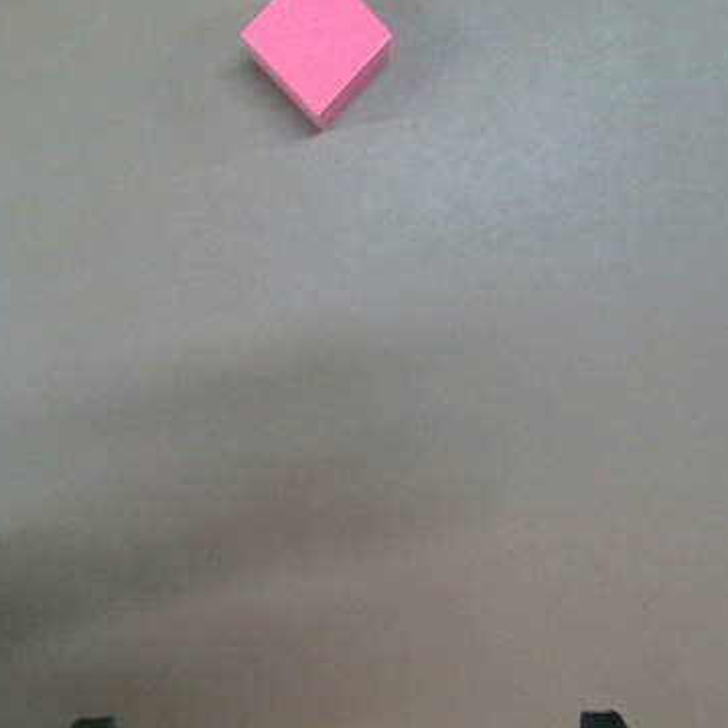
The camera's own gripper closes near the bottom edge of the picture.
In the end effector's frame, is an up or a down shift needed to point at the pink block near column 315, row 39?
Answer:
Up
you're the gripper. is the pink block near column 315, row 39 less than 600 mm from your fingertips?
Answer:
Yes
